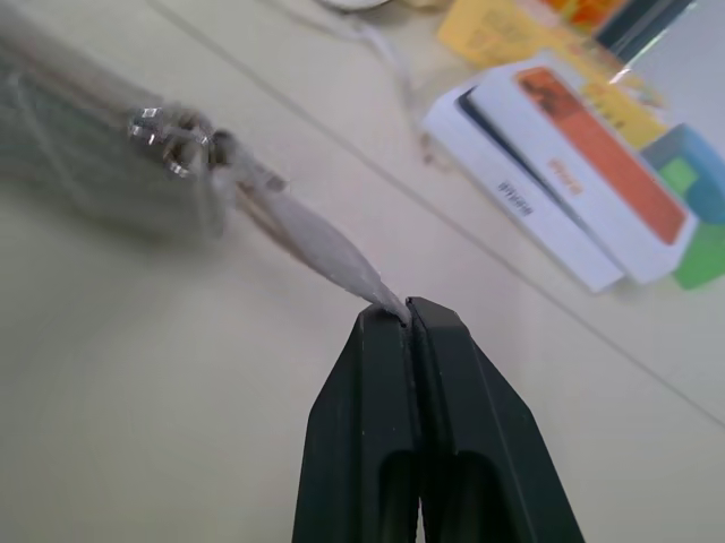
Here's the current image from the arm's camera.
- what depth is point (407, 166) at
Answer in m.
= 0.305
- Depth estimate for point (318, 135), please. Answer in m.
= 0.282
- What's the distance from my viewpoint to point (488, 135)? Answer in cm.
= 31.8
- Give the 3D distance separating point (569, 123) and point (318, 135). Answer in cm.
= 18.3
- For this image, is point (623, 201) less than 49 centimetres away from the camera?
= Yes
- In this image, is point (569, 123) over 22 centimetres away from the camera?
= Yes
